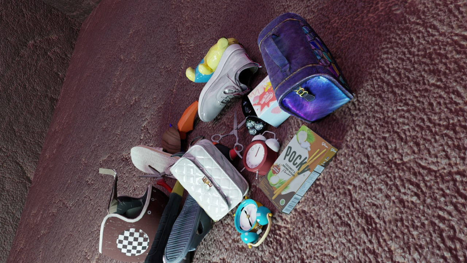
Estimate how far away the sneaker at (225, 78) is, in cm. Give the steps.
Edge pixels: (243, 47), (201, 120)
Actual size across the view ~ 25.9 cm
Size in pixels = sqrt((243 - 201)**2 + (120 - 47)**2) = 84 px
Focal length ~ 330 px
Distance = focal length * actual size / size in pixels = 330 * 25.9 / 84 = 101.8 cm
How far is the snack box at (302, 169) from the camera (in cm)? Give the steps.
Edge pixels: (320, 136), (271, 202)
Actual size across the view ~ 18.9 cm
Size in pixels = sqrt((320 - 271)**2 + (202 - 136)**2) = 82 px
Distance = focal length * actual size / size in pixels = 330 * 18.9 / 82 = 76.1 cm
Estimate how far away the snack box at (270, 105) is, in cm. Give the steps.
Edge pixels: (257, 85), (279, 125)
Actual size across the view ~ 11.9 cm
Size in pixels = sqrt((279 - 257)**2 + (125 - 85)**2) = 46 px
Distance = focal length * actual size / size in pixels = 330 * 11.9 / 46 = 85.4 cm
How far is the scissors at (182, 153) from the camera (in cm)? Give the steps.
Edge pixels: (199, 135), (163, 172)
Actual size across the view ~ 16.2 cm
Size in pixels = sqrt((199 - 163)**2 + (172 - 135)**2) = 52 px
Distance = focal length * actual size / size in pixels = 330 * 16.2 / 52 = 102.8 cm
